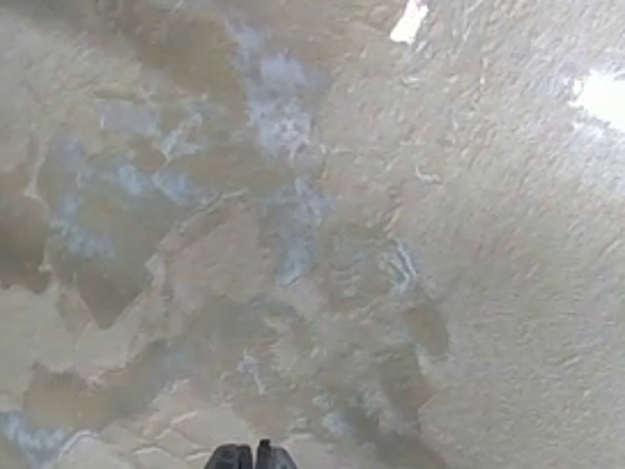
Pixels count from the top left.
Looking through the camera, the table seen at [612, 320] is about 17.2 centimetres away.
Looking through the camera, the spot at pixel [33, 281] is about 20.9 centimetres away.
Looking through the camera, the spot at pixel [522, 394] is about 17.6 centimetres away.
Looking through the camera, the spot at pixel [106, 79] is about 20.3 centimetres away.
Looking through the camera, the spot at pixel [433, 143] is about 18.2 centimetres away.
Looking through the camera, the spot at pixel [292, 300] is about 19.0 centimetres away.
